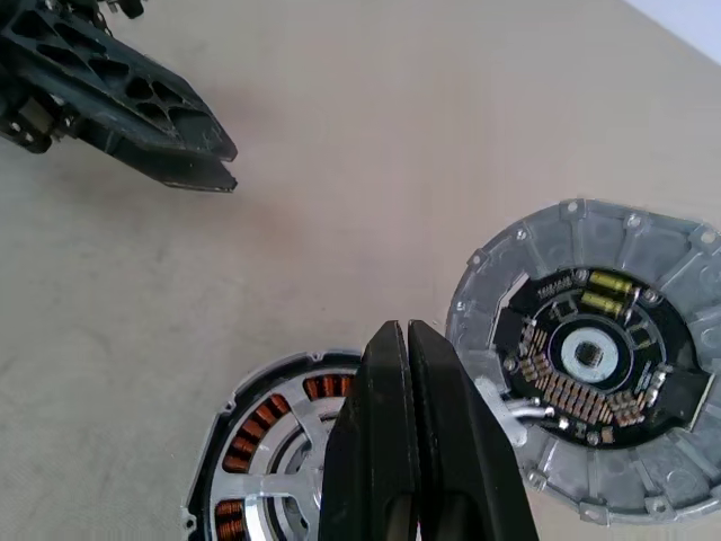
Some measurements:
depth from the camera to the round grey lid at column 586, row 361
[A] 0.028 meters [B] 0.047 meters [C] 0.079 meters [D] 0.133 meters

D

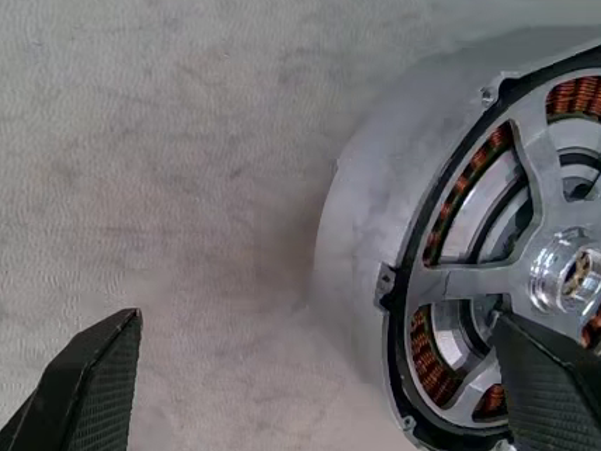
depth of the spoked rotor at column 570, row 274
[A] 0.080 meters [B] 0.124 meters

B

